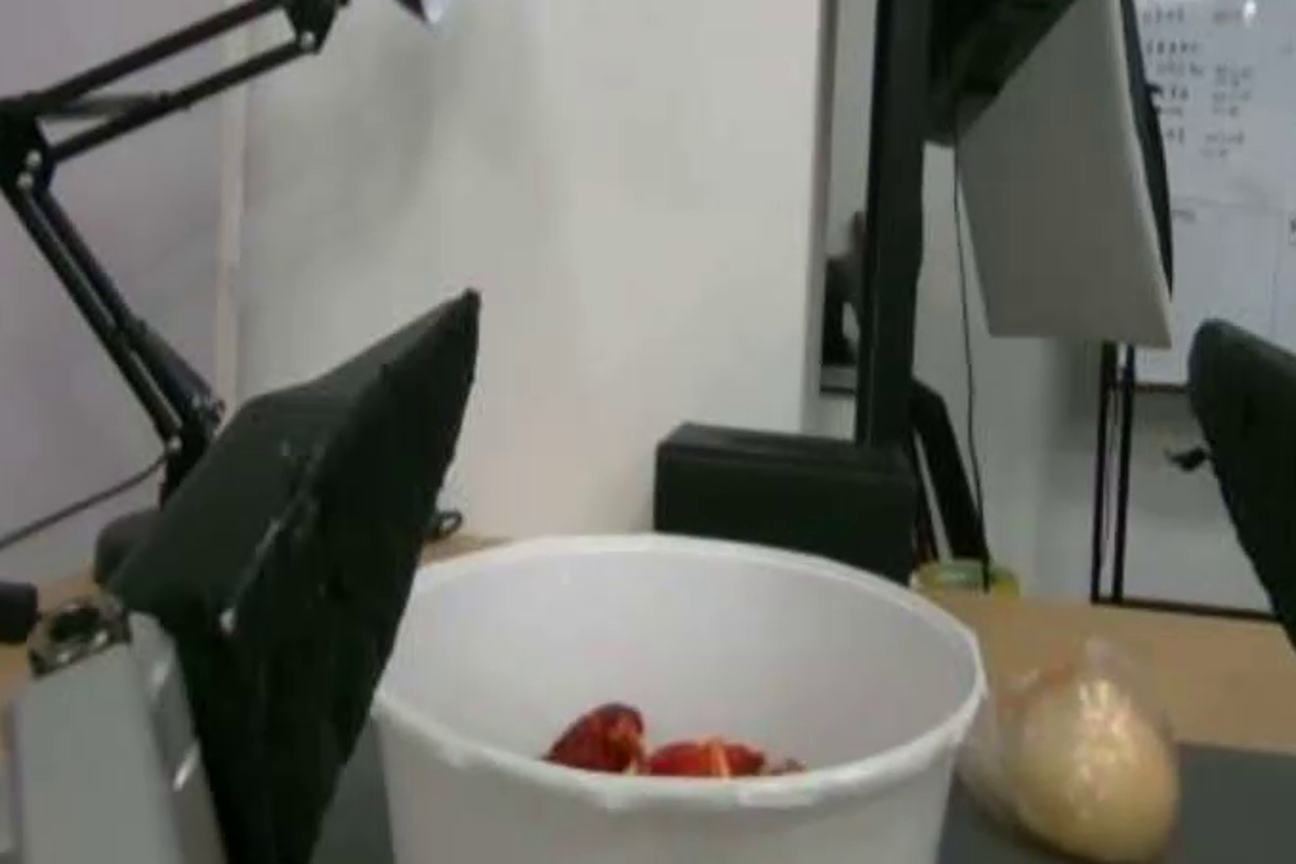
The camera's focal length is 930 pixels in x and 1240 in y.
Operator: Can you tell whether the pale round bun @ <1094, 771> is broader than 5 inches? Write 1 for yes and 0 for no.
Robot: 0
